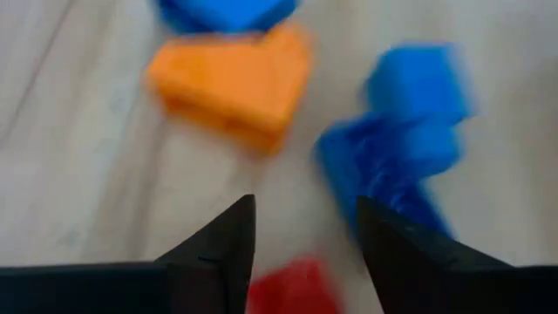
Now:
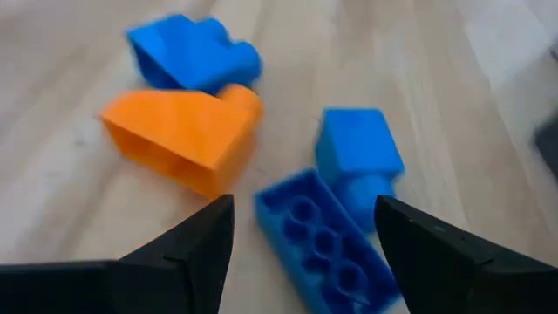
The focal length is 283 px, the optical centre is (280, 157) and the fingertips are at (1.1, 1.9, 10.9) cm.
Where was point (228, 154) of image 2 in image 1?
[288, 113]
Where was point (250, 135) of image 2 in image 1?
[304, 86]
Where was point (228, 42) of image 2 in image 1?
out of view
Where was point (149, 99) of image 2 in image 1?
[194, 57]
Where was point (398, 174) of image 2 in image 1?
[461, 119]
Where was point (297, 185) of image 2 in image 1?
[356, 131]
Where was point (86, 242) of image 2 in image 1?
[160, 204]
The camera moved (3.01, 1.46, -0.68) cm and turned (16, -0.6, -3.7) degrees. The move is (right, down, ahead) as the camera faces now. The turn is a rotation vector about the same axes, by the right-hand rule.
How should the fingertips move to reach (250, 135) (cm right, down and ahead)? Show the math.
Match in image 1: (304, 86)
Lens distortion: small
Without the rotation = (304, 86) rotated by (-16, 0.6, 3.7) degrees = (308, 168)
Shift in x = 308 − 250 = 58 px
Pixels from centre = 308 − 280 = 28 px
Depth = (focal length × move right − pixels from centre × move ahead) ÷ shift = (283 × 3.01 − 28 × (-0.68)) ÷ 58 = (851.83 − (-19.04)) ÷ 58 = 870.87 ÷ 58 = 15.0 cm
Right of the camera = (x − centre x) × depth ÷ focal length = (250 − 280) × 15.0 ÷ 283 = -1.6 cm
Down from the camera = (y − centre y) × depth ÷ focal length = (135 − 157) × 15.0 ÷ 283 = -1.2 cm
From the fingertips = (right, down, depth) − fingertips = (-1.6, -1.2, 15.0) − (1.1, 1.9, 10.9) = (-2.7, -3.1, 4.1) cm
Would the fingertips close on that exact spot? no
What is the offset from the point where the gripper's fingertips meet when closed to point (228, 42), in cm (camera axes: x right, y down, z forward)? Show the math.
Match in image 1: out of view, so can't triangulate
Depth by eye ≈ 17.1 cm
Right of the camera = (x − centre x) × depth ÷ focal length = (228 − 280) × 17.1 ÷ 283 = -3.1 cm
Down from the camera = (y − centre y) × depth ÷ focal length = (42 − 157) × 17.1 ÷ 283 = -6.9 cm
From the fingertips = (right, down, depth) − fingertips = (-3.1, -6.9, 17.1) − (1.1, 1.9, 10.9) = (-4.2, -8.8, 6.2) cm
Would the fingertips close on that exact spot? no
